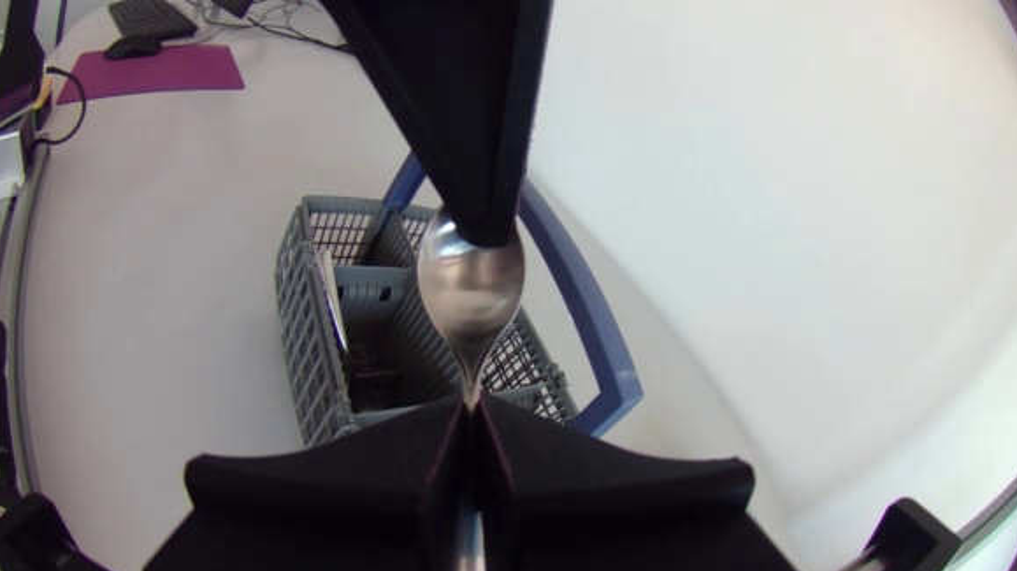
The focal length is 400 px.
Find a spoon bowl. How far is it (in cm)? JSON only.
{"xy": [471, 290], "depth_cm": 10.1}
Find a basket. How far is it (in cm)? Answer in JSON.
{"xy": [325, 299], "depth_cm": 22.6}
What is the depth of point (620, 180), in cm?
73.2
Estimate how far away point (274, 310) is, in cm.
32.0
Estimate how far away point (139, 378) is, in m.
0.213
